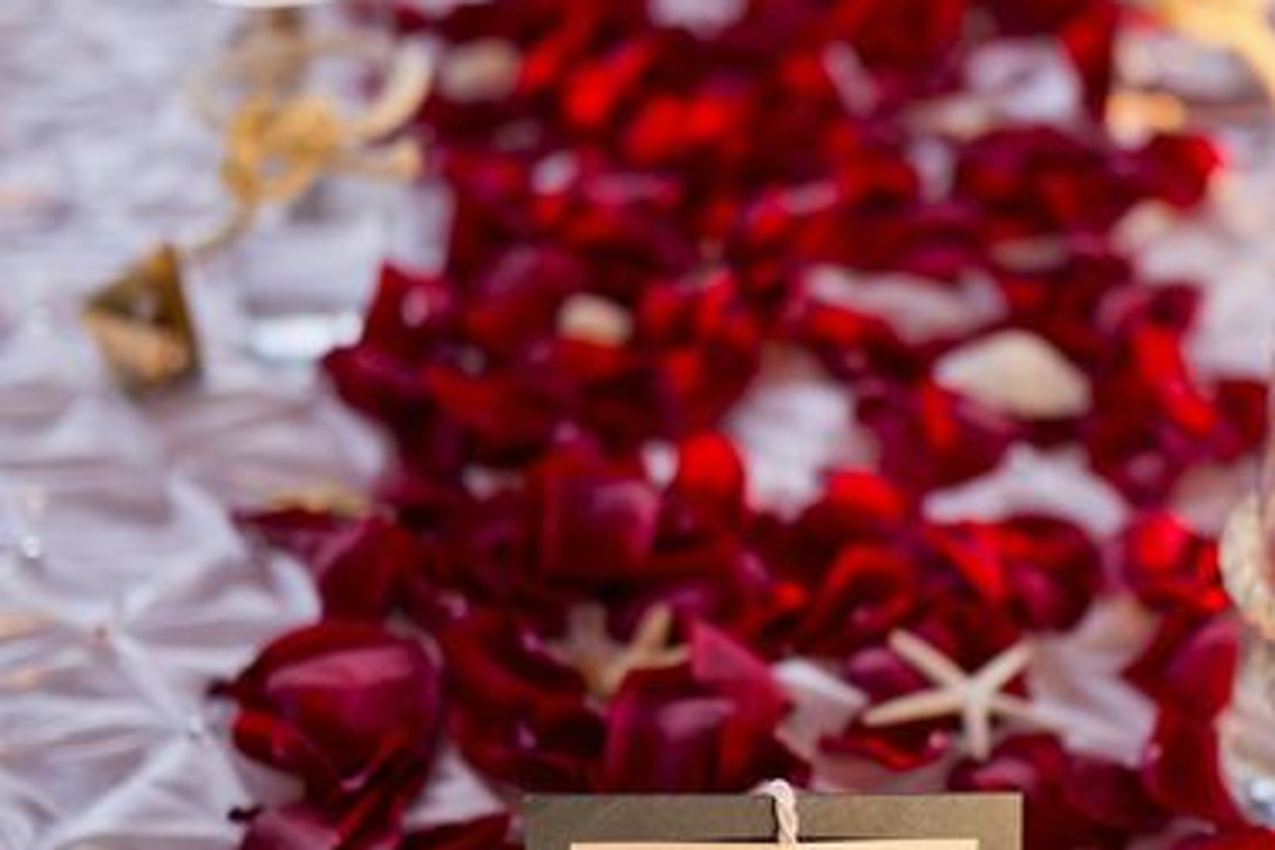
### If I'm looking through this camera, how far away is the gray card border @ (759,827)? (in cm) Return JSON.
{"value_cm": 72.3}

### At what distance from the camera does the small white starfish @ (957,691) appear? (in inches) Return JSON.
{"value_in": 34.7}

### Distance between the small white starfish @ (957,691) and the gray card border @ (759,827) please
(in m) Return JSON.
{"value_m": 0.165}

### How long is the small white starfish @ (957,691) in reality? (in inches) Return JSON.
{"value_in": 1.7}

